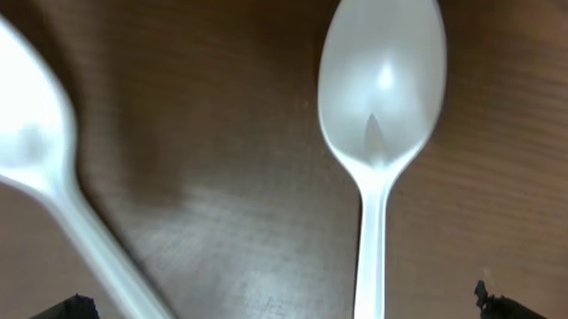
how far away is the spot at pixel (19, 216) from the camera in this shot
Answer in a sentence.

Relative to the camera, the spot at pixel (19, 216) sits at a depth of 13.6 cm.

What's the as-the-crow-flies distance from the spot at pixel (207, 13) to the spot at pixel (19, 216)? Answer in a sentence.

The distance of the spot at pixel (207, 13) from the spot at pixel (19, 216) is about 9.2 cm.

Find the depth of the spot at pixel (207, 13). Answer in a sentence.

The camera is separated from the spot at pixel (207, 13) by 12.3 cm.

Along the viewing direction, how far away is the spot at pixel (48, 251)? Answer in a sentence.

The range from the camera to the spot at pixel (48, 251) is 14.0 cm.

